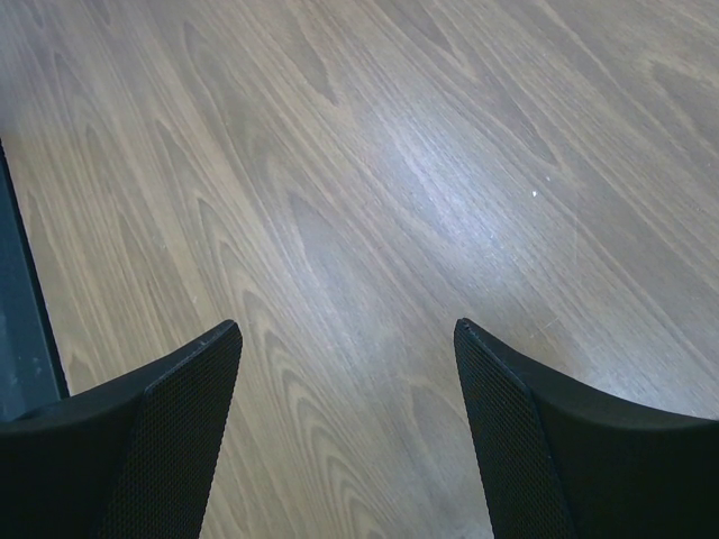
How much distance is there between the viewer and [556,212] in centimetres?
24.5

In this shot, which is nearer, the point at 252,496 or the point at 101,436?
the point at 101,436

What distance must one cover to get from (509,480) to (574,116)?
0.736ft

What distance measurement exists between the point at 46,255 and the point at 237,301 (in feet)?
0.75

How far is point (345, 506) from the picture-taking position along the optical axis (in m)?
0.26

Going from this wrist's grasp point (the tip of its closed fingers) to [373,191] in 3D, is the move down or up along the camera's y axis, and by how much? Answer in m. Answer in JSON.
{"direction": "up", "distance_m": 0.072}

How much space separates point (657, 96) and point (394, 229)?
0.16 metres

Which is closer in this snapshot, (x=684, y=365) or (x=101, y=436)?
(x=101, y=436)

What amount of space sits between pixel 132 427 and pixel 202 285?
0.855 feet

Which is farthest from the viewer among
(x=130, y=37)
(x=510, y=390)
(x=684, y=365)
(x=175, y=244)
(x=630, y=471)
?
(x=130, y=37)

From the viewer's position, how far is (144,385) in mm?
92

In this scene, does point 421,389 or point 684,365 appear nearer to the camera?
point 684,365

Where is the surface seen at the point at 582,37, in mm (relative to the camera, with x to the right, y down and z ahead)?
(130, -139, 258)

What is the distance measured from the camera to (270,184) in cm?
32.4

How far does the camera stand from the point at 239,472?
0.945 feet

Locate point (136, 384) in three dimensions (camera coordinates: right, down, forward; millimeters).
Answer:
(-48, 24, 93)

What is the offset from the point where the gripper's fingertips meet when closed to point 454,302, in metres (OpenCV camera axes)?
(0.059, -0.002, 0.108)

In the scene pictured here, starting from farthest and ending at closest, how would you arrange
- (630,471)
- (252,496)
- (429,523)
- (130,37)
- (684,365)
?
(130,37)
(252,496)
(429,523)
(684,365)
(630,471)

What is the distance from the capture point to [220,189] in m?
0.34

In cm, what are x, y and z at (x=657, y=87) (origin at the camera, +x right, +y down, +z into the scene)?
(16.1, -10.1, 23.7)

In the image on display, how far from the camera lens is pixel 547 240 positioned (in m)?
0.24

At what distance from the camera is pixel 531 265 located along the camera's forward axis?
245 millimetres

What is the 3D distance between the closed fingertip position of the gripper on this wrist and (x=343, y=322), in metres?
0.13

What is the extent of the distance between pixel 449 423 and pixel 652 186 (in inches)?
6.55

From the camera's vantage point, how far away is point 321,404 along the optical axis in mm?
276

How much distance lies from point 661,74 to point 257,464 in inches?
13.04

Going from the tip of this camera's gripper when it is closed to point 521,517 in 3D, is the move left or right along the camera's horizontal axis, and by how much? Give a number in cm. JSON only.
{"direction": "right", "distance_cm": 3.9}
